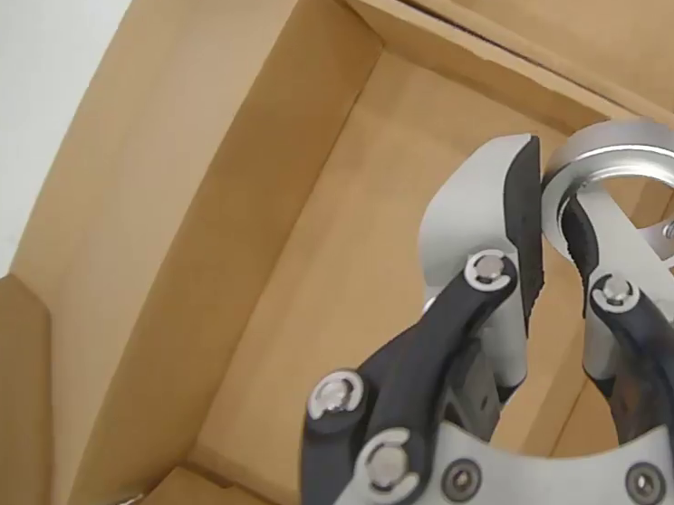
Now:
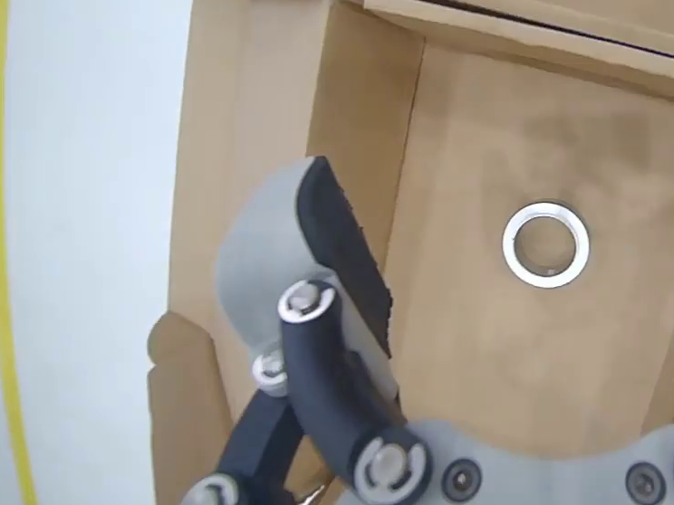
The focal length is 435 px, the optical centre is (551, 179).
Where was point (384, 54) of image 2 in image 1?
[343, 44]
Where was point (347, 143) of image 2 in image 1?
[280, 122]
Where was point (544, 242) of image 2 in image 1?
hidden
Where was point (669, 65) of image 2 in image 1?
[597, 103]
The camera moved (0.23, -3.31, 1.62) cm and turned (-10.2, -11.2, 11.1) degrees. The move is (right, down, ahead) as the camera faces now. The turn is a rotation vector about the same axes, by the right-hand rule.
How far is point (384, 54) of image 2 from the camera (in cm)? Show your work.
Match in image 1: (343, 44)
Lens distortion: small
With the camera's turn undone = (343, 44) rotated by (10.2, 11.2, -11.1) degrees = (401, 3)
Shift in y = 3 - 54 = -51 px
Pixels from centre = 3 - 179 = -176 px
Depth = (focal length · move down - pixels from centre · move ahead) / shift = (435 · (-3.31) - (-176) · 1.62) / (-51) = (-1439.85 - (-285.12)) / (-51) = -1154.73 / (-51) = 22.6 cm
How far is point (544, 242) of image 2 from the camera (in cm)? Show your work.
Match in image 1: hidden, so can't triangulate
Depth by eye ≈ 25.7 cm
